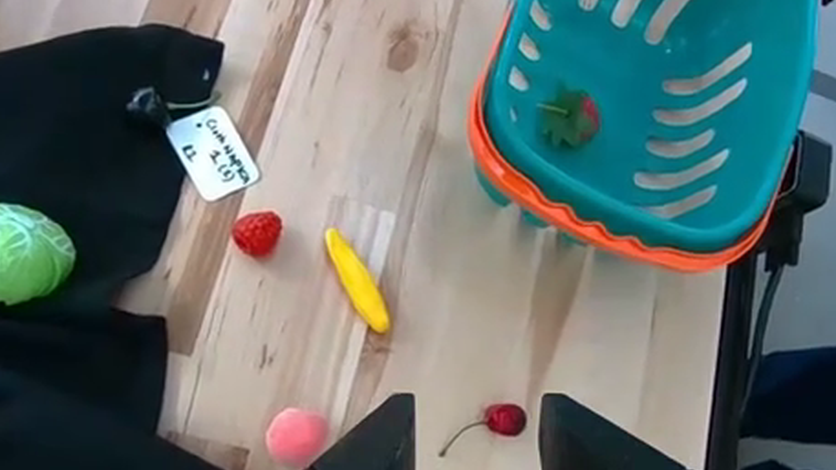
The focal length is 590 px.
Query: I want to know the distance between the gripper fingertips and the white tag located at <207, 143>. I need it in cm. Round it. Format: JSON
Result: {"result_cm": 30}
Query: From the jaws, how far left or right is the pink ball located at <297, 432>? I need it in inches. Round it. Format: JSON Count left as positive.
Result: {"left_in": 3}
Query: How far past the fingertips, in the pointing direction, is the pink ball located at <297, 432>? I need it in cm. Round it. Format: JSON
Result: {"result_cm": 17}
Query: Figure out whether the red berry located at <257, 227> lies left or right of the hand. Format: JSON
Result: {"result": "left"}
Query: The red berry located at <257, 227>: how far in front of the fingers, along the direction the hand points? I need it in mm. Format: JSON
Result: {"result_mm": 227}
